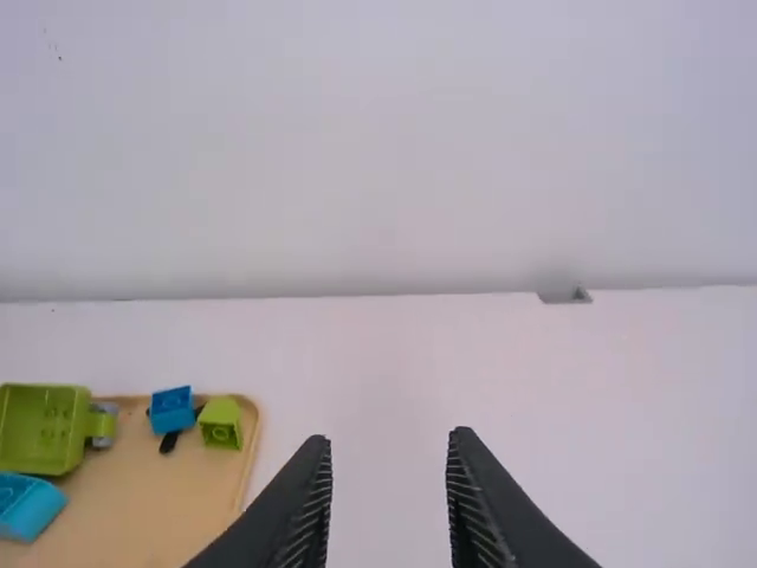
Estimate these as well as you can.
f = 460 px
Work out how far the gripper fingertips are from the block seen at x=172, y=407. 341 millimeters.
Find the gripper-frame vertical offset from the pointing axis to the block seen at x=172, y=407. Down by 182 millimeters.
